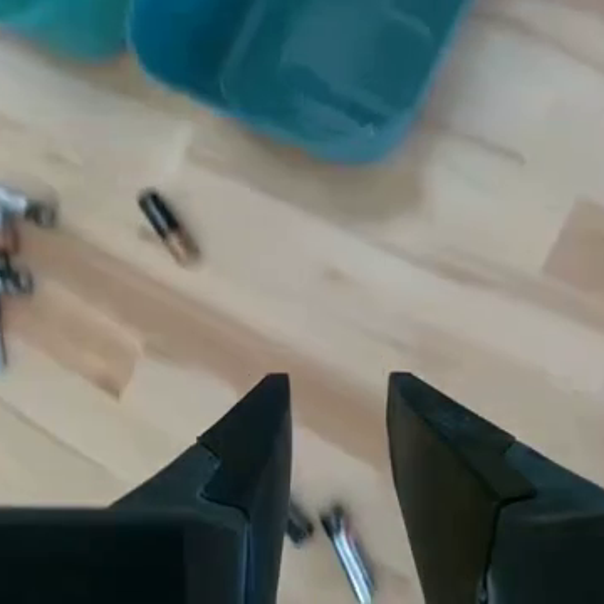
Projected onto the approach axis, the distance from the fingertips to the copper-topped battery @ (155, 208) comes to 23.0 cm.
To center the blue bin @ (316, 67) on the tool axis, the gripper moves 0.7 cm to the right and 7.6 cm up.
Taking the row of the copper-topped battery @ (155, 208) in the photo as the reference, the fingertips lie below it.
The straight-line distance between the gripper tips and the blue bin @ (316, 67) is 25.4 cm.
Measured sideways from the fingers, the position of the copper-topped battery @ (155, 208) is 8.9 cm to the left.
